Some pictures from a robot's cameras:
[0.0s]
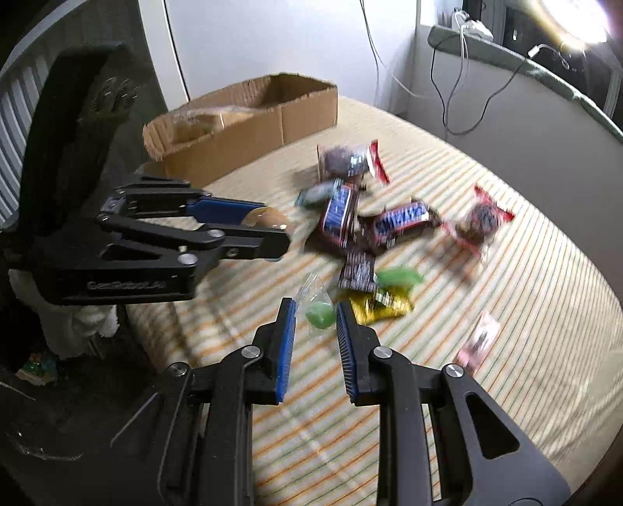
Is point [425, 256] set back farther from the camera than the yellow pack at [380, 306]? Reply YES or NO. YES.
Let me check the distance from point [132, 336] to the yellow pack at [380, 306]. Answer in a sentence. They're about 201 millimeters apart.
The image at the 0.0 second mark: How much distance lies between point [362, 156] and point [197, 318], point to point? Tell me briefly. Roughly 204 millimeters in a straight line.
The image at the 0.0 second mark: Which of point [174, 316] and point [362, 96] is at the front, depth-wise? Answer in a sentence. Point [174, 316] is the nearer one.
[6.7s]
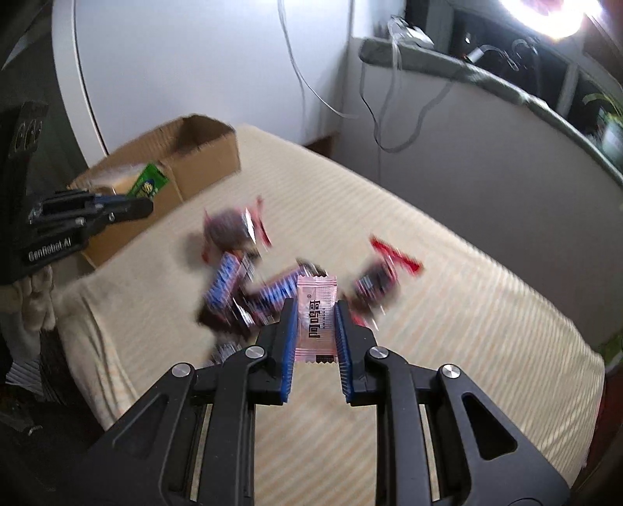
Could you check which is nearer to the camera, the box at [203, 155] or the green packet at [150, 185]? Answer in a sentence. That's the green packet.
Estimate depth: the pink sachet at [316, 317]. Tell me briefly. Depth: 115 millimeters.
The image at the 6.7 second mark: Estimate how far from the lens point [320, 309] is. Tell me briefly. Roughly 118 millimeters.
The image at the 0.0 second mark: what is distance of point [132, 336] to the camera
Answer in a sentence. It's roughly 149 millimeters from the lens.
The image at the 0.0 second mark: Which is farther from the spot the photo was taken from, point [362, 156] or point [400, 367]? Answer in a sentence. Point [362, 156] is deeper.
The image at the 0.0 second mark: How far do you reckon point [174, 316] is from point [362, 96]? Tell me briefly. Just about 614 millimeters.
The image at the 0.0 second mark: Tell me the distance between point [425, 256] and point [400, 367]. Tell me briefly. About 137 millimeters.
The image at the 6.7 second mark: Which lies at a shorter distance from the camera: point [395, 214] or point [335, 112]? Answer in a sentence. Point [395, 214] is closer to the camera.
